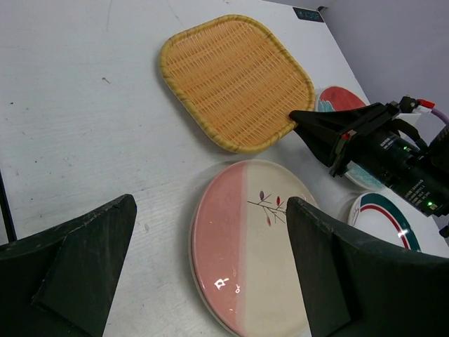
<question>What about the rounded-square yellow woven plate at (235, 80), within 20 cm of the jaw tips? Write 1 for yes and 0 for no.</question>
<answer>0</answer>
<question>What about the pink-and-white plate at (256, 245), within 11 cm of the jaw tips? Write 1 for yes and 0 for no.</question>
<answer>0</answer>
